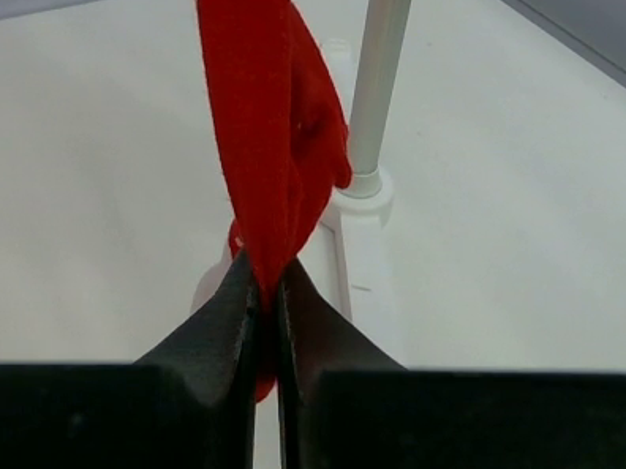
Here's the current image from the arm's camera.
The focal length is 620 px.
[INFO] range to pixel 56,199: 43.8 centimeters.
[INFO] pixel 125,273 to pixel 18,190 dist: 11.4 centimeters.
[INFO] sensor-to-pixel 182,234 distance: 43.2 centimeters.
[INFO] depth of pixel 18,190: 43.9 centimeters.
